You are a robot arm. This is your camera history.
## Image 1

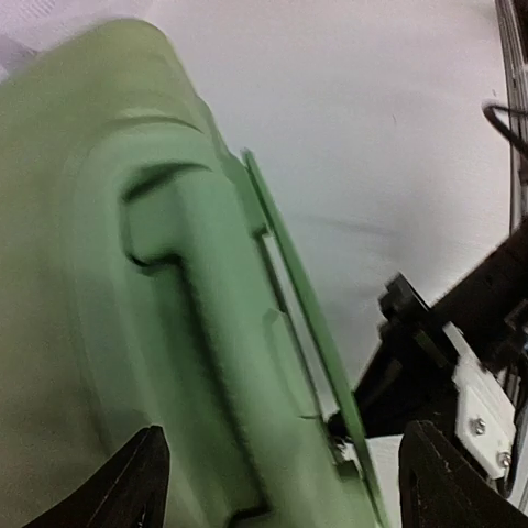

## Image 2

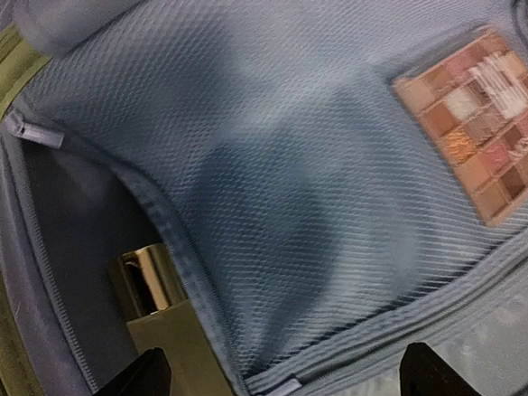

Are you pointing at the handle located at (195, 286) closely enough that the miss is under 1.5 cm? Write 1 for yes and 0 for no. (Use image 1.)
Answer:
0
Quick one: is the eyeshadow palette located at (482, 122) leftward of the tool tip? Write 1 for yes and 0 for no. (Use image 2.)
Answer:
0
